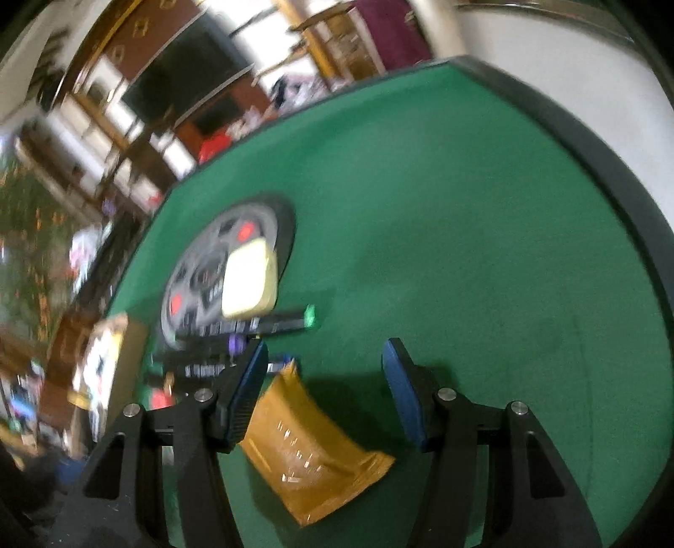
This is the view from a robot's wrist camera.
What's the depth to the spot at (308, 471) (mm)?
about 100 millimetres
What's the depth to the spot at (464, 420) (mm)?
about 61 millimetres
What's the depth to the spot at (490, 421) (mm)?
about 63 millimetres
